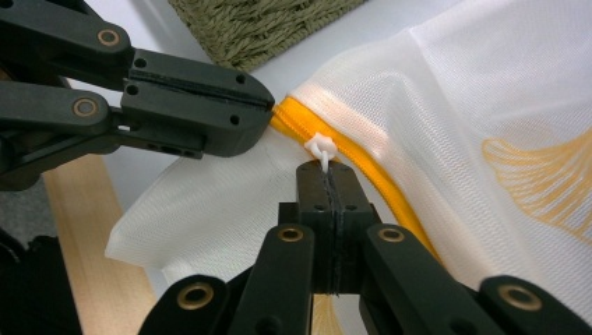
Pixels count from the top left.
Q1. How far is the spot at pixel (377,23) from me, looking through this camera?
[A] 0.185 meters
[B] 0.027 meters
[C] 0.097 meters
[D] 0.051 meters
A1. [A] 0.185 meters

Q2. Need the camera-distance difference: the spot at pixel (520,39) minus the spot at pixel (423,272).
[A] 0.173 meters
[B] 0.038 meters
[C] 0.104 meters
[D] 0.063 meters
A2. [C] 0.104 meters

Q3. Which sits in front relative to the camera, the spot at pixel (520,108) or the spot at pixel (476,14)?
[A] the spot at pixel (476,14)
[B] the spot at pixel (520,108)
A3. [B] the spot at pixel (520,108)

